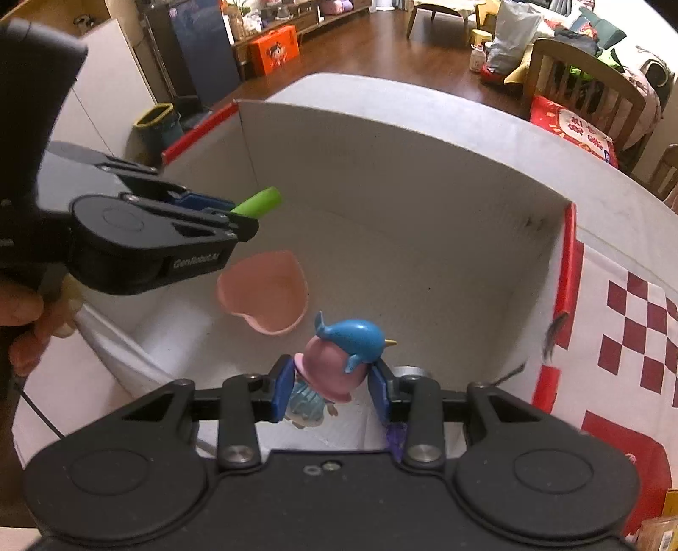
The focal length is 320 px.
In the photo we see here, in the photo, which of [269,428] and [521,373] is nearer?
[521,373]

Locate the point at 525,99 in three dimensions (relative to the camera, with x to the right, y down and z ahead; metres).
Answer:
(0.724, -0.720, 0.863)

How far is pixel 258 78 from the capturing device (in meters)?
2.013

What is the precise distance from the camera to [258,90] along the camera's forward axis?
1.888 metres

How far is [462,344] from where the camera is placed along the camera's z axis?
0.224 metres

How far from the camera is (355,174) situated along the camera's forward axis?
24.9cm

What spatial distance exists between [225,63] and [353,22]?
2.082m

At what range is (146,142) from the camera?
1.479m

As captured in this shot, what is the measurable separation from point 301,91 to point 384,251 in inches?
13.61

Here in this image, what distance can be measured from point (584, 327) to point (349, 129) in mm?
265

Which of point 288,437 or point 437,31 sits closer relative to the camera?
point 288,437

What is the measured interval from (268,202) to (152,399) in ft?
0.564

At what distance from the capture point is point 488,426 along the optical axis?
2.51 inches

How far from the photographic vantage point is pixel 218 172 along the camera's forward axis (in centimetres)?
25.9

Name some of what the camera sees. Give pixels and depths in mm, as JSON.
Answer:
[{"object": "small figurine", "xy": [339, 364], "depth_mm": 128}, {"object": "pink heart-shaped dish", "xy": [265, 290], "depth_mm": 250}]

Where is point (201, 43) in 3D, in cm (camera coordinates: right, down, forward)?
(-85.7, -161.9, 146.3)

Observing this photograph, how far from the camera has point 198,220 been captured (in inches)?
5.39

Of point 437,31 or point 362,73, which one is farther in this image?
point 437,31
